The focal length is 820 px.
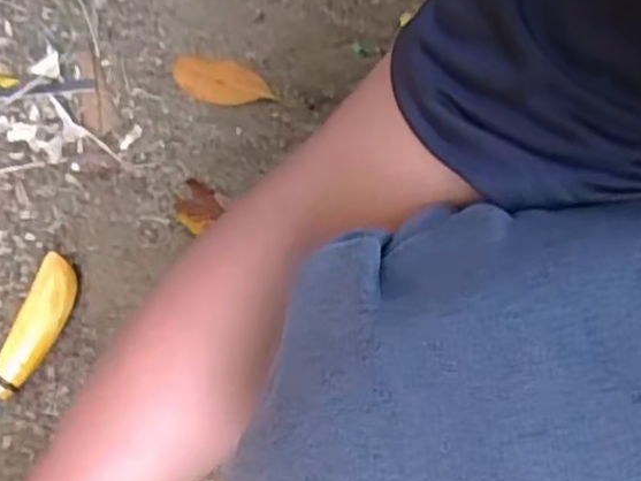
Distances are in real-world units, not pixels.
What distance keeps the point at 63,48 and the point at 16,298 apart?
239mm

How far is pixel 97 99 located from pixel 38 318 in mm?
211

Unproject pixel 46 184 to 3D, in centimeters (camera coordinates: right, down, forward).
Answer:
(-22.9, -4.7, 68.0)

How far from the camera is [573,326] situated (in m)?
0.182

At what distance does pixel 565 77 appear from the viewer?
0.231 m

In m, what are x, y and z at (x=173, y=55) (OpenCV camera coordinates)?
(-0.136, -0.171, 0.757)

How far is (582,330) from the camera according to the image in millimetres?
182

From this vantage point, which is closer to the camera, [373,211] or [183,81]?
[373,211]

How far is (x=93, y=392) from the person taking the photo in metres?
0.341

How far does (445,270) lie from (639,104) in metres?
0.075

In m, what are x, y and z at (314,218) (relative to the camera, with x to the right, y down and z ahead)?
(-0.002, -0.008, 0.307)

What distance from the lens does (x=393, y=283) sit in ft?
0.686

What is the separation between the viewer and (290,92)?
30.34 inches

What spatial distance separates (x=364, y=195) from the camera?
0.294 metres

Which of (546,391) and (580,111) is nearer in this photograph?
(546,391)

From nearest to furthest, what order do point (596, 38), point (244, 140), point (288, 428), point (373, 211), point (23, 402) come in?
point (288, 428) → point (596, 38) → point (373, 211) → point (23, 402) → point (244, 140)

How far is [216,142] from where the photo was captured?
0.729 m

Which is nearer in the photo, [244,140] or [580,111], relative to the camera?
[580,111]

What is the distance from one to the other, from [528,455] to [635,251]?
0.256 ft

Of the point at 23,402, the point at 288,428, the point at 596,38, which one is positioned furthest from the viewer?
the point at 23,402

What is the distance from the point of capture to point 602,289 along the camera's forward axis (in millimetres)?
195

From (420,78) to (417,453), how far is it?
143 mm

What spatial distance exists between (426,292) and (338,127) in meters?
0.132
